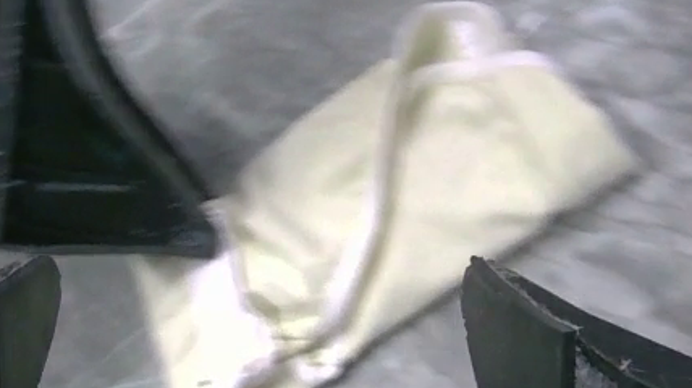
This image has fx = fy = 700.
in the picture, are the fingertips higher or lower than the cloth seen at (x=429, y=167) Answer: Lower
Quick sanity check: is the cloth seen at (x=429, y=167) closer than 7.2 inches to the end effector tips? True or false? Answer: True
